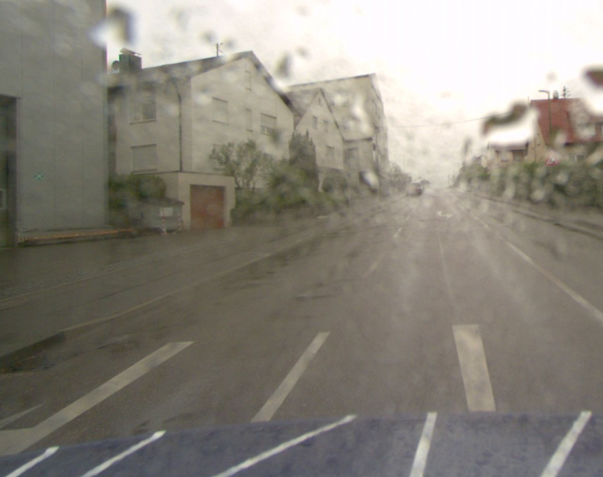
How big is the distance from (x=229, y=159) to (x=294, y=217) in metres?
5.84

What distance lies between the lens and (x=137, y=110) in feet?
96.3

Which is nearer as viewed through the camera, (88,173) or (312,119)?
(88,173)

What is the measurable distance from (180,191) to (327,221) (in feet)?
21.7

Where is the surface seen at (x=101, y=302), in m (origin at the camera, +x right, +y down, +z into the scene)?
(-2.91, 0.93, 8.54)

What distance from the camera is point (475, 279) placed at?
7.36 m

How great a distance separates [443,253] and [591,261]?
3387mm

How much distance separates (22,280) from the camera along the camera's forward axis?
10.9 m

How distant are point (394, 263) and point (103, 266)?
22.3ft

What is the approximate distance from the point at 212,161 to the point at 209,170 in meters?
0.66

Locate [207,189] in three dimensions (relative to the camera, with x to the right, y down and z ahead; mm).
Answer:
(-4175, -2460, 24446)

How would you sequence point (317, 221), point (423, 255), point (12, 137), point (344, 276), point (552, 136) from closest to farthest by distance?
point (344, 276), point (423, 255), point (12, 137), point (317, 221), point (552, 136)

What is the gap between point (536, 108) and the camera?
132 feet

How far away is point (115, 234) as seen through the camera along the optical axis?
19.8 meters

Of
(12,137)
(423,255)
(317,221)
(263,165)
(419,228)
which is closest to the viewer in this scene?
(423,255)

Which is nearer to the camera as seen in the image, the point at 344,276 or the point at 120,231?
the point at 344,276

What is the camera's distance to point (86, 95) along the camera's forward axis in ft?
65.8

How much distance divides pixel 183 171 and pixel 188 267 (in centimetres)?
1687

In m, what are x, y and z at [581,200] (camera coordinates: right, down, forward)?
(13.57, -1.64, 19.45)

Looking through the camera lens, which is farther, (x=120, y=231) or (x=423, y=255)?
(x=120, y=231)

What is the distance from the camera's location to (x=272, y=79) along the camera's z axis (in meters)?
32.7

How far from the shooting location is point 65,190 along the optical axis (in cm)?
1959

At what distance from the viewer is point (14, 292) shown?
9651mm
